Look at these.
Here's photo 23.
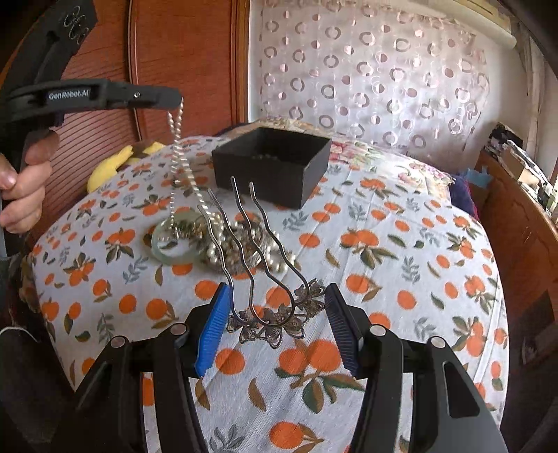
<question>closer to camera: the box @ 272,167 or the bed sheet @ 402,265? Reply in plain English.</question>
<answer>Between the box @ 272,167 and the bed sheet @ 402,265, the one closer to the camera is the bed sheet.</answer>
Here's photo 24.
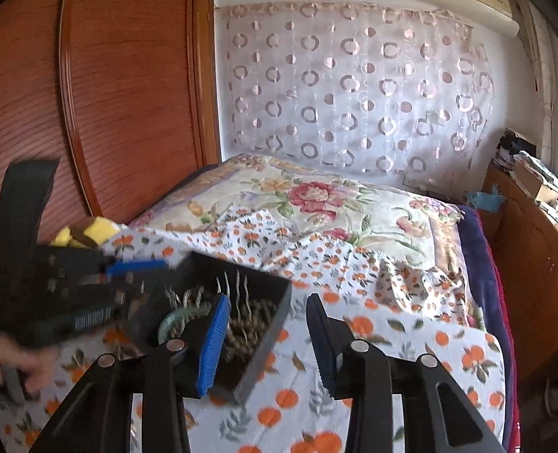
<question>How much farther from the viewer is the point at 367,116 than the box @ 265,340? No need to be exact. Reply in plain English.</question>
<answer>With the box @ 265,340 set to zero depth, the point at 367,116 sits at 1477 mm.</answer>
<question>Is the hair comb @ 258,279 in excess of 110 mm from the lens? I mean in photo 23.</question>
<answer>Yes</answer>
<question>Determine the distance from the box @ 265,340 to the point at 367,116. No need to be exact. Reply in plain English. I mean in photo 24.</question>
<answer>Measured in 3D, the distance from the box @ 265,340 to the point at 367,116 is 1916 mm.</answer>
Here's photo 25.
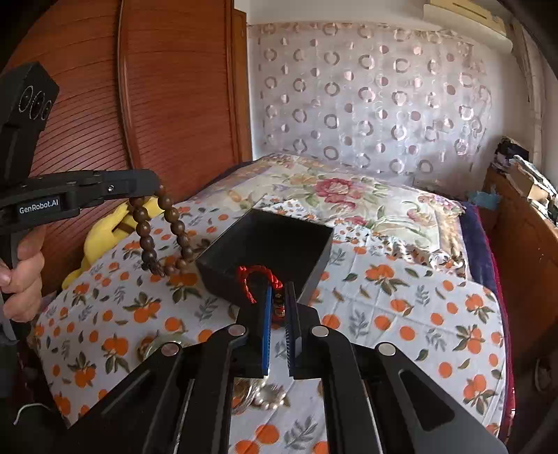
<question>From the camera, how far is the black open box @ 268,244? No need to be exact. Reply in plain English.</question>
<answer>The camera sees the black open box @ 268,244 at a depth of 321 mm.</answer>
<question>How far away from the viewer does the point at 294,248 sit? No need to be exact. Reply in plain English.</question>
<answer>The distance between the camera and the point at 294,248 comes out to 305 mm.</answer>
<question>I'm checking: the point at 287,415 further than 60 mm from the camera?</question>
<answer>Yes</answer>
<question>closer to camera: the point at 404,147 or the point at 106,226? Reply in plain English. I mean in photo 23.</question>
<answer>Weighing the point at 404,147 against the point at 106,226 for camera distance, the nearer is the point at 106,226.</answer>
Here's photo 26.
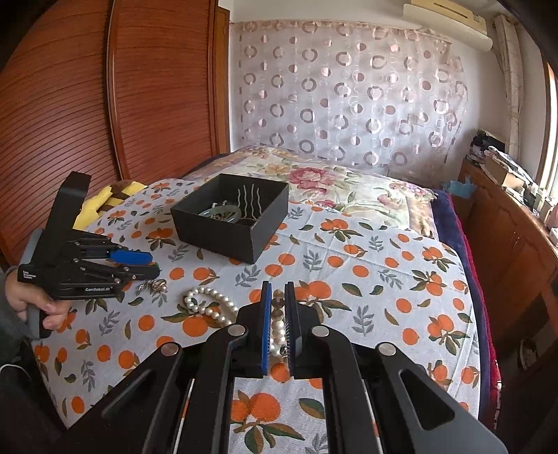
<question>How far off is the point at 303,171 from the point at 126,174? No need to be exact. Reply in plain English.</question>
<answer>The 3D distance between the point at 126,174 and the point at 303,171 comes to 982 mm.</answer>
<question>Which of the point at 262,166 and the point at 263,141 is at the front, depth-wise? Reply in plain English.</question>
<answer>Of the point at 262,166 and the point at 263,141, the one in front from the camera's view is the point at 262,166.</answer>
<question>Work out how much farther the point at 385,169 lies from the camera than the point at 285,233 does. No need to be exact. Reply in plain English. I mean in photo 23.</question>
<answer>Compared with the point at 285,233, the point at 385,169 is farther from the lens by 742 mm.</answer>
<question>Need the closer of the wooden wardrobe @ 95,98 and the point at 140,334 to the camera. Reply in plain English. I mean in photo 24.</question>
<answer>Out of the wooden wardrobe @ 95,98 and the point at 140,334, closest to the camera is the point at 140,334.</answer>
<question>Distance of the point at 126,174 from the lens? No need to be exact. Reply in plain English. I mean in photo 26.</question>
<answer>The depth of the point at 126,174 is 789 mm.</answer>
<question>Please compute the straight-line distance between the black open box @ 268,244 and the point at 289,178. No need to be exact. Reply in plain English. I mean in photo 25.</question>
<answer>Going straight from the black open box @ 268,244 to the point at 289,178 covers 946 mm.</answer>
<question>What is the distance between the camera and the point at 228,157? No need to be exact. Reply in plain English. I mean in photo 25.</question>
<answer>The image puts the point at 228,157 at a depth of 1288 mm.</answer>
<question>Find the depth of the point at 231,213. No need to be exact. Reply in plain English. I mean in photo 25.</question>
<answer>The depth of the point at 231,213 is 419 mm.</answer>
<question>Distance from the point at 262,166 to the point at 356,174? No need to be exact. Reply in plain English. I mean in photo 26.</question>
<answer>Between the point at 356,174 and the point at 262,166, the distance is 576 mm.</answer>
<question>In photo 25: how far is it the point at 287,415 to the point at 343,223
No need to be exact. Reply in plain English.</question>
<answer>The point at 287,415 and the point at 343,223 sit about 755 mm from each other.</answer>
